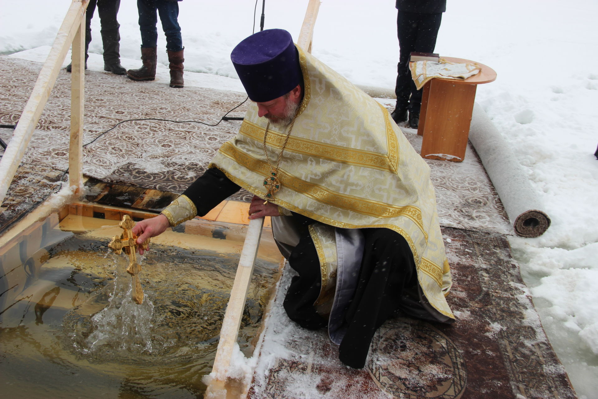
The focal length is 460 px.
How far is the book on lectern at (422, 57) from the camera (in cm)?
431.2
